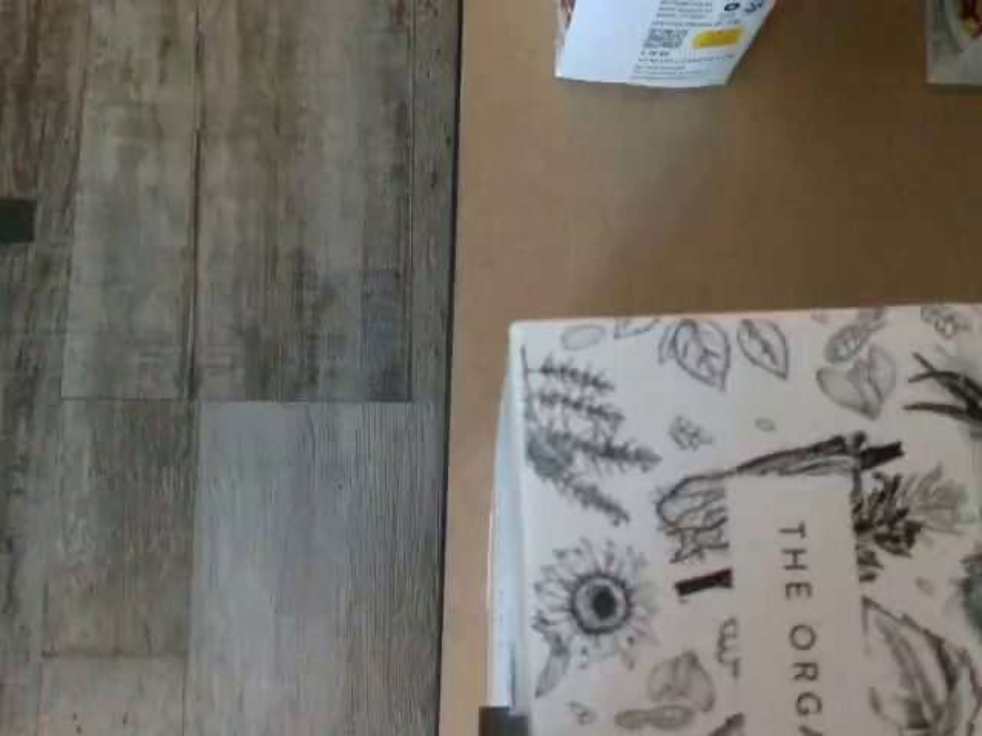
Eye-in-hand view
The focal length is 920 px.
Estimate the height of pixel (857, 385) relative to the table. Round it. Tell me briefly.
Relative to the table, the height of pixel (857, 385) is 18 cm.
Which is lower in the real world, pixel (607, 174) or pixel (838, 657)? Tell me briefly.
The one that's lower is pixel (607, 174).
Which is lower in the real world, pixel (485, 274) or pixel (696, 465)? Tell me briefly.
The one that's lower is pixel (485, 274).
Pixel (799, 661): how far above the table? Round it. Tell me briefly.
Relative to the table, the height of pixel (799, 661) is 19 cm.
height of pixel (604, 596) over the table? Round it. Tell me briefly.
Relative to the table, the height of pixel (604, 596) is 18 cm.
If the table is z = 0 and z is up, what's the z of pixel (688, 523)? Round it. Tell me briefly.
Measured up from the table, pixel (688, 523) is at 18 cm.
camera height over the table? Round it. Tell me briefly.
The camera is 30 cm above the table.
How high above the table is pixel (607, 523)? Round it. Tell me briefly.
Pixel (607, 523) is 18 cm above the table.
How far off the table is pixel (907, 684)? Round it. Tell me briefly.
Relative to the table, the height of pixel (907, 684) is 19 cm.
